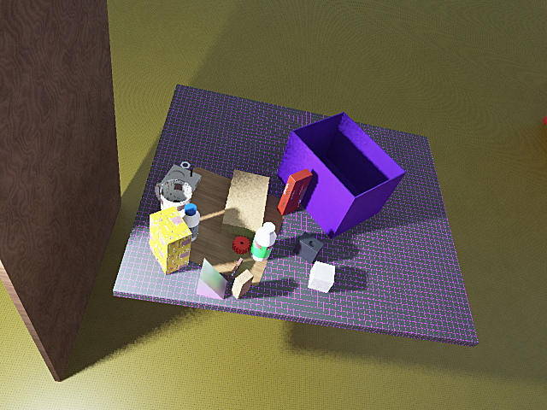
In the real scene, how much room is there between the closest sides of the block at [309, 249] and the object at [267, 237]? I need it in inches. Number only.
2.7
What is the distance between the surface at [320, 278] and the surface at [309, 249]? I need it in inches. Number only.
3.3
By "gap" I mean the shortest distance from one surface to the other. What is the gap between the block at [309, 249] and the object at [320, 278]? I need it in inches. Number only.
0.8
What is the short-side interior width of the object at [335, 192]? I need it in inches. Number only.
7.9
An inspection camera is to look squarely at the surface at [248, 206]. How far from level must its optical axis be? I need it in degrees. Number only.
90
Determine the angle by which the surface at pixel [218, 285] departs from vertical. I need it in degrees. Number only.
39
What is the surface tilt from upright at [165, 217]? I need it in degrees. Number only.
90
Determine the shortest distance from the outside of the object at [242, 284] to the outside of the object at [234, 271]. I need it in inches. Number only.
1.0
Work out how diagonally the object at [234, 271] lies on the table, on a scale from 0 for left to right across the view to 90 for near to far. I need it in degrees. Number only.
64
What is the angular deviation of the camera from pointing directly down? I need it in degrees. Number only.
40
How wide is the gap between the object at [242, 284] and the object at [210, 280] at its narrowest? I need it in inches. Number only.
0.6
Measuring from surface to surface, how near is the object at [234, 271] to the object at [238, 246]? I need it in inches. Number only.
0.9
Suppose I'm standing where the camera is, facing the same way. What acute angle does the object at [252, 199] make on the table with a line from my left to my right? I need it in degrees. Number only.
84
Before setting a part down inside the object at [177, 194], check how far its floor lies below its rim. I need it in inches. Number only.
3.7
